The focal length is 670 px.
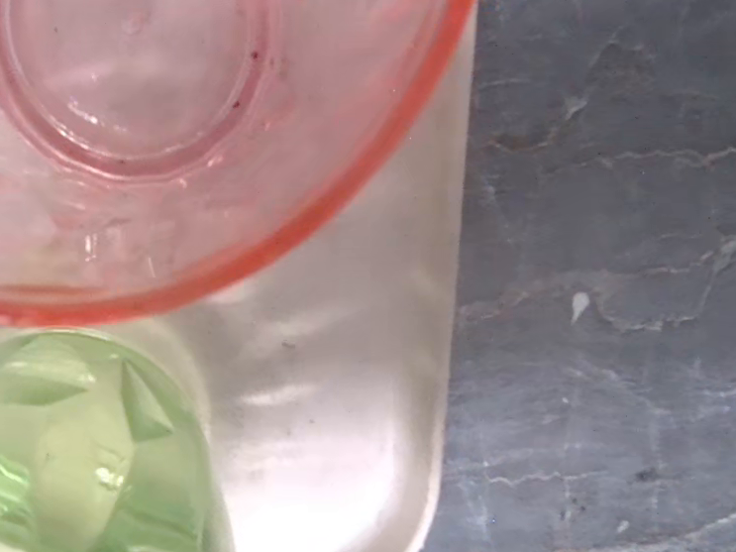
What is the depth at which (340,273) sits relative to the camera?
159mm

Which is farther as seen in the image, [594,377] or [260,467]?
[594,377]

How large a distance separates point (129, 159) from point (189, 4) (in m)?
0.033

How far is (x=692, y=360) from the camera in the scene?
19.0 centimetres

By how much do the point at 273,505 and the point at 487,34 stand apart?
0.385 ft

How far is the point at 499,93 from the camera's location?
167 mm

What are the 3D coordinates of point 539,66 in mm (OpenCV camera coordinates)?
(38, -45, 168)

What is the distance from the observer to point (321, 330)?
6.28 inches

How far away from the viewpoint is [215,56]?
146 mm

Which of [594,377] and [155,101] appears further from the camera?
[594,377]

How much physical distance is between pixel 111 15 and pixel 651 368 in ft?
0.509

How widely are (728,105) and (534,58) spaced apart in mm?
51

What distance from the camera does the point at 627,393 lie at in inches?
7.33

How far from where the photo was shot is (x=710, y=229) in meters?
0.185

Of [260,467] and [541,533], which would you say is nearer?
[260,467]

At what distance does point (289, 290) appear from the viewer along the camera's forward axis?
156 mm

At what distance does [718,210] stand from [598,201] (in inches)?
1.26

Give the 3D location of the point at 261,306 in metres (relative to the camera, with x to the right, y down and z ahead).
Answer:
(-0.027, 0.007, 0.155)

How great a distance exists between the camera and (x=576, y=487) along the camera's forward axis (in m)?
0.187

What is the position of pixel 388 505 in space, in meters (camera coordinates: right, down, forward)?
(0.004, 0.055, 0.168)

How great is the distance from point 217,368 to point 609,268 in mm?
101
